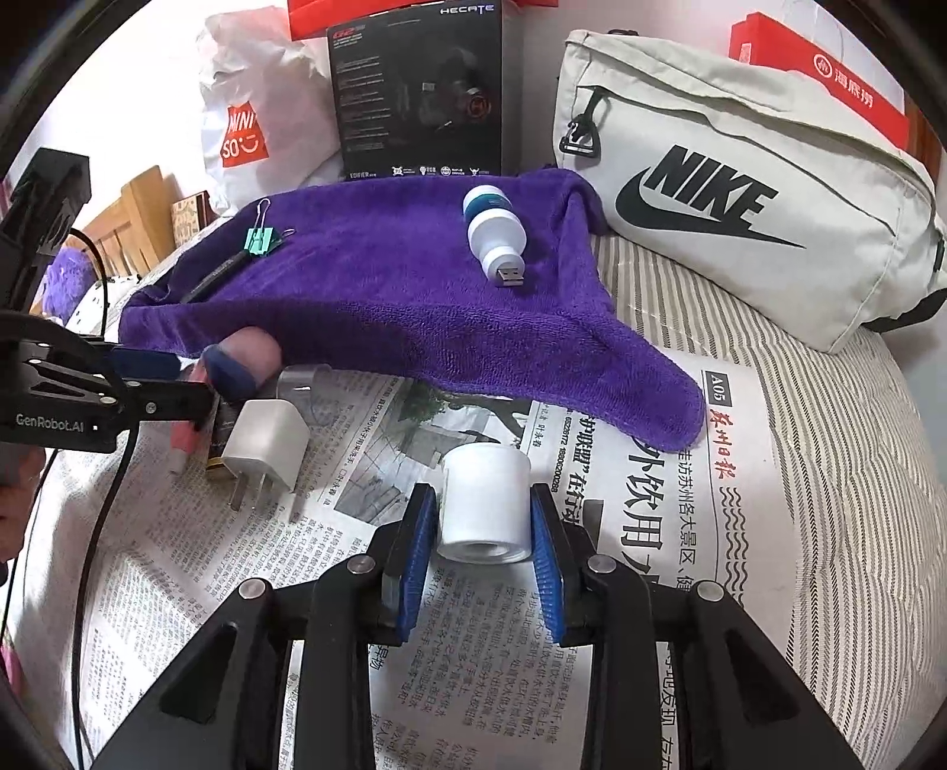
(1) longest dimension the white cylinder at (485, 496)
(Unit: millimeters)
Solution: 39 millimetres
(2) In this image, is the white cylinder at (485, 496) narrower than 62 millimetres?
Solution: yep
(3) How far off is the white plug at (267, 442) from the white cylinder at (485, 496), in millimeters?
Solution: 81 millimetres
